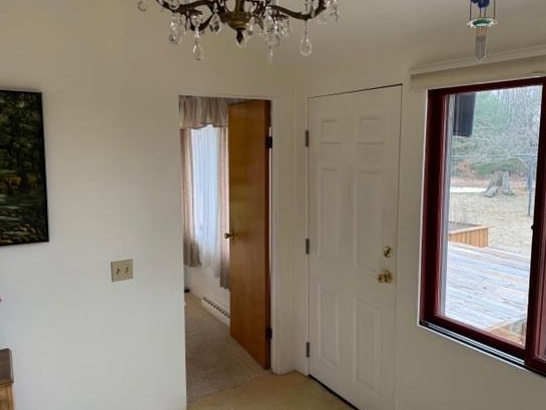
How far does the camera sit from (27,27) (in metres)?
2.14

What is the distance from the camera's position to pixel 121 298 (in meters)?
2.52

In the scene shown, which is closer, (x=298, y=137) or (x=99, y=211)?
(x=99, y=211)

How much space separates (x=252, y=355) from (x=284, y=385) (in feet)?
1.45

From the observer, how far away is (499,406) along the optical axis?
1947mm

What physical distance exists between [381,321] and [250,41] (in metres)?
1.78

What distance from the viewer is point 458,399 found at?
2.13 metres

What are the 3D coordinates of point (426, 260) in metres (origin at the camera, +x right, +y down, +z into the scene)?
(0.77, 0.28, 2.26)

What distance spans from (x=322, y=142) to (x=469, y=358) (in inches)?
57.4

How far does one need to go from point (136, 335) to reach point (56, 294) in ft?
1.66

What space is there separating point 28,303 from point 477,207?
220cm

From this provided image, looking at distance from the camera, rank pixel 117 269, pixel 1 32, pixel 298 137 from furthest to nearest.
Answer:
pixel 298 137
pixel 117 269
pixel 1 32

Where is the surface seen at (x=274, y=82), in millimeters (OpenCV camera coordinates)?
(7, -785, 2893)

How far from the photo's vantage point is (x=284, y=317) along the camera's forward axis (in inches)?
126

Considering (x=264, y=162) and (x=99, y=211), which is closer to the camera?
(x=99, y=211)

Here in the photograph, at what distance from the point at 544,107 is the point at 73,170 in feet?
7.03

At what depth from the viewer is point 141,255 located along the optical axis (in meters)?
2.56

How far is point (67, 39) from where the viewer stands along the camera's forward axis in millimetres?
2238

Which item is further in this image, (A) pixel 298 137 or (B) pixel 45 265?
(A) pixel 298 137

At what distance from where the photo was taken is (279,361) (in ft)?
10.6

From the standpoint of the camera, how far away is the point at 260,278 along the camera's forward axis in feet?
10.6

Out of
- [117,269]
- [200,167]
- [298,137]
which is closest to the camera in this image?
[117,269]

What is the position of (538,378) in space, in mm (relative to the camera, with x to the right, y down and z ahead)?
(1071, 699, 1799)
